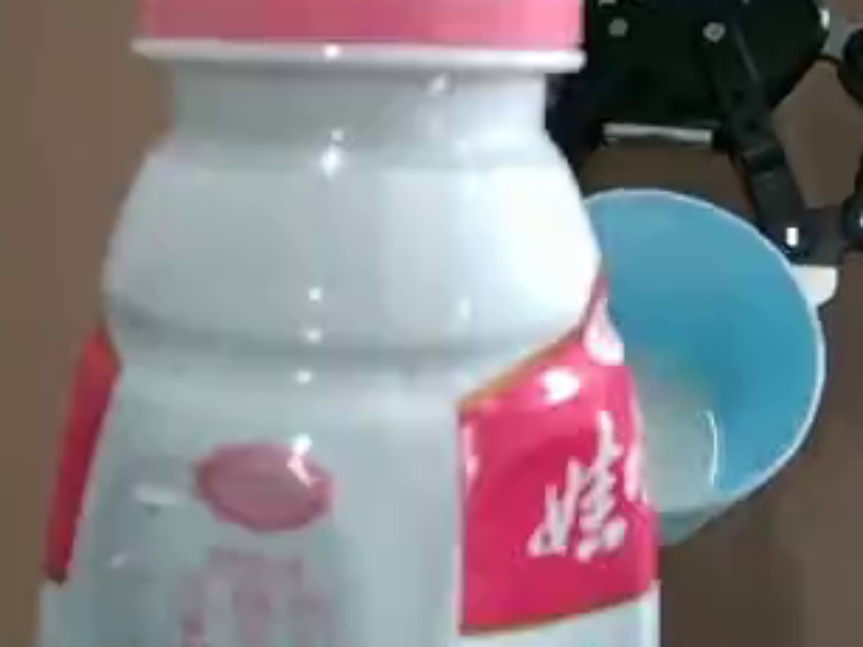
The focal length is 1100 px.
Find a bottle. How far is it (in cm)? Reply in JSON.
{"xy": [347, 623], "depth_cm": 8.3}
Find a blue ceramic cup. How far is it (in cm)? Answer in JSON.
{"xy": [715, 322], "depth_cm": 27.2}
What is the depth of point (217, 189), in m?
0.09
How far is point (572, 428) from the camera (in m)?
0.09
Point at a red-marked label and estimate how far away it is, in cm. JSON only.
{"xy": [560, 527], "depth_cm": 8.9}
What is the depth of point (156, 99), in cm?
38.2
